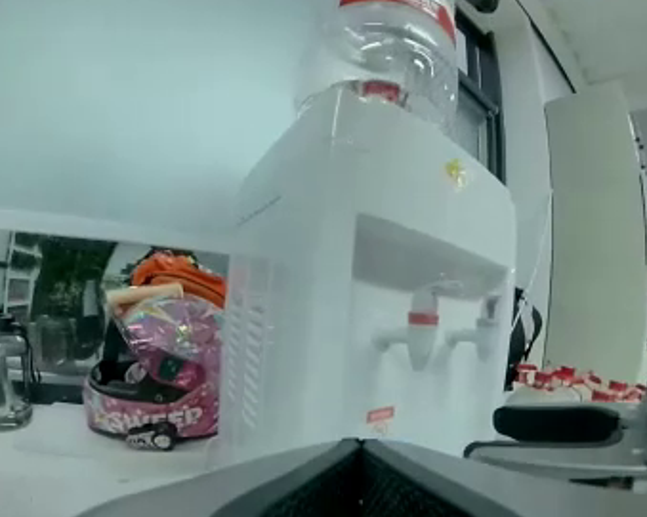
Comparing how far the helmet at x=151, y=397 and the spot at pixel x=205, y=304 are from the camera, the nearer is the helmet at x=151, y=397.
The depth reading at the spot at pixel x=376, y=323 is 23.6 cm.
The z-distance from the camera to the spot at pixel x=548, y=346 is 98.4 cm.
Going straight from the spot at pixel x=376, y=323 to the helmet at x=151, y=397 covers 40.1 cm.
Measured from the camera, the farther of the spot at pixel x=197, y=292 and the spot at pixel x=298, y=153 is the spot at pixel x=197, y=292.
